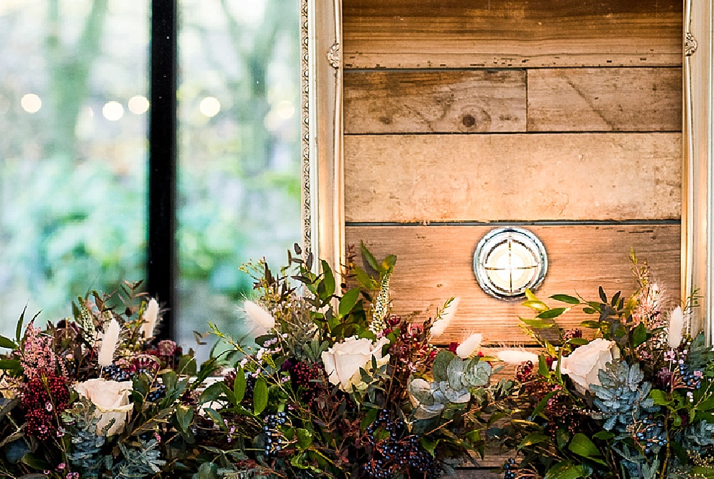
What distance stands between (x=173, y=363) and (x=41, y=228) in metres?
0.44

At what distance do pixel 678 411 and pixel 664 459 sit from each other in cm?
11

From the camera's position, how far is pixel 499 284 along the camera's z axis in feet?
8.01

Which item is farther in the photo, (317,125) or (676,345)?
(317,125)

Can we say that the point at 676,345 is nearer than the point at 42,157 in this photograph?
Yes

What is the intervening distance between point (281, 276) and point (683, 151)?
2.70ft

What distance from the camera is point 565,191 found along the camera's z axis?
7.96ft

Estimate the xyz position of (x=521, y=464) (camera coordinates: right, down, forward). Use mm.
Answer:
(304, 415, 2284)

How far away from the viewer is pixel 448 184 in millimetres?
2460

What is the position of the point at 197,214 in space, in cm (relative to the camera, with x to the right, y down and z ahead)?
(-32, -5, 253)

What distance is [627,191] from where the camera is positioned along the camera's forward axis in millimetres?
2412

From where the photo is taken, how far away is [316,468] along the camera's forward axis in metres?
2.20

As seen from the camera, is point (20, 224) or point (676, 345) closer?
point (676, 345)

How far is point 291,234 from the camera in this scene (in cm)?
250

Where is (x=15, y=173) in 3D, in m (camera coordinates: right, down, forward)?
(-0.68, -0.14, 2.59)

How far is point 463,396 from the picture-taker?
2119mm

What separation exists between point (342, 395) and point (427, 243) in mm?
434

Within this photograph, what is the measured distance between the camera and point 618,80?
2402mm

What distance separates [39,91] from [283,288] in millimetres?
684

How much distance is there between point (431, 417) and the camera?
2.17 metres

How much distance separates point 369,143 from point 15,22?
758 mm
